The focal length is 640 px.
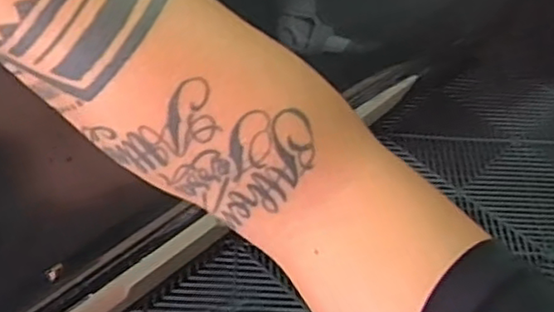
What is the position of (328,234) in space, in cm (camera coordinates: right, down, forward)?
(1.9, 3.0, 24.4)

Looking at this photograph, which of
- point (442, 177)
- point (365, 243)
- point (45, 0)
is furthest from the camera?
point (442, 177)

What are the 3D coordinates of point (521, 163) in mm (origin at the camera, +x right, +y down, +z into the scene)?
(511, 17, 1344)

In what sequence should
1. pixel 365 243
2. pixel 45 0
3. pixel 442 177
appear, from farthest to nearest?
1. pixel 442 177
2. pixel 365 243
3. pixel 45 0

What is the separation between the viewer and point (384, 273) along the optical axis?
0.752ft

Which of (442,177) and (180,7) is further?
(442,177)

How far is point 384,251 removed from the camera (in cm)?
23.2

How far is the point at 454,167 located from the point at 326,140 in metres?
1.143

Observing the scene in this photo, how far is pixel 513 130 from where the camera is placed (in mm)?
1410

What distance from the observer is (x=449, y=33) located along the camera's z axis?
4.946 feet

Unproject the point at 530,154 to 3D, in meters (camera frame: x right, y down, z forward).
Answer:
(0.536, -0.002, 1.362)

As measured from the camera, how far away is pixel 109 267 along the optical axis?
71.6 cm

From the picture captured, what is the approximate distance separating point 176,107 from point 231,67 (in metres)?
0.025

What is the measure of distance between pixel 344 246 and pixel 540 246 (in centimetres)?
105.8

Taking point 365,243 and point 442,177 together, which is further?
point 442,177

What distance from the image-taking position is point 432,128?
1376 mm

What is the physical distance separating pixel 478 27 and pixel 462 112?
18.4 centimetres

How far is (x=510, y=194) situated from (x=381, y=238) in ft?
3.728

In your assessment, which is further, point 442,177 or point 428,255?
point 442,177

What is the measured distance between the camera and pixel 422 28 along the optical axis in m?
1.607

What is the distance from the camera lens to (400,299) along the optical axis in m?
0.225

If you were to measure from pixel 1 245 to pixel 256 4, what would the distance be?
0.900 meters

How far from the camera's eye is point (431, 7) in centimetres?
160.8
